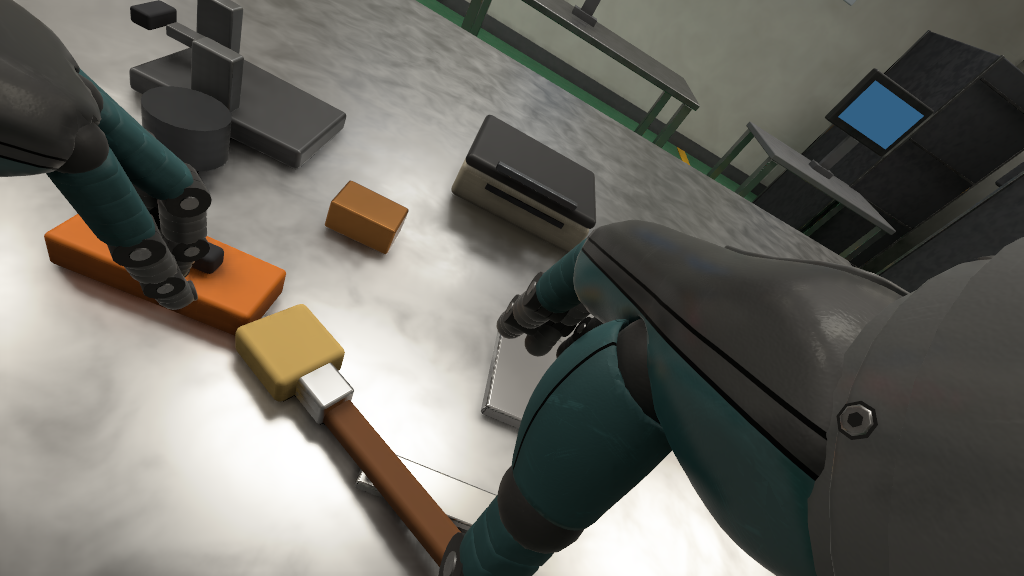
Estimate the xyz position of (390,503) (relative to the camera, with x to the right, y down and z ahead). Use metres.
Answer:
(-0.082, 0.146, 0.305)

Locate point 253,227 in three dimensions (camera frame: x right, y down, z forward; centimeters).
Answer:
(-24.5, -5.7, 42.9)

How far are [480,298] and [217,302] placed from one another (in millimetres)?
255

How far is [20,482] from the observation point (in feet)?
0.80

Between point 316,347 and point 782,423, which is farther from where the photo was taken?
point 316,347

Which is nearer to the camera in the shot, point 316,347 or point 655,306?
point 655,306

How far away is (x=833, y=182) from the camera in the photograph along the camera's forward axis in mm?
3248

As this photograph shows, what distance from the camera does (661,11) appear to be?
13.471 ft

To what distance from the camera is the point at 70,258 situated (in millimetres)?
316

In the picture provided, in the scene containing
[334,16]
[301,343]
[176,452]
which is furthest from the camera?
[334,16]

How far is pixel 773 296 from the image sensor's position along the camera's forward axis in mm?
66

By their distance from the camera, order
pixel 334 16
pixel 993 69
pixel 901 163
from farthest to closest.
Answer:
pixel 901 163, pixel 993 69, pixel 334 16

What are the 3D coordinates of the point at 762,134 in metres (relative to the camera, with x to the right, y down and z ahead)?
(1.760, -1.079, 3.175)

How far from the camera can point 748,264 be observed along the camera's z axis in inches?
3.07

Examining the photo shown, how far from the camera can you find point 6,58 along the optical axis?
0.11 m

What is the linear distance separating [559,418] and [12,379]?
358mm

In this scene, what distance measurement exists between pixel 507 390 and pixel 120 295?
0.31 metres

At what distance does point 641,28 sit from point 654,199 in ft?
13.18

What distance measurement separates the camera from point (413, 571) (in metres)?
0.30

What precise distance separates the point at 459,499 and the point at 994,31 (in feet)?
19.66

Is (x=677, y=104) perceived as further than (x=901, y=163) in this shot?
Yes

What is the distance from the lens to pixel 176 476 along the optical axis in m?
0.28

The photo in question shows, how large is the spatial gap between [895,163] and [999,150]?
0.63 m
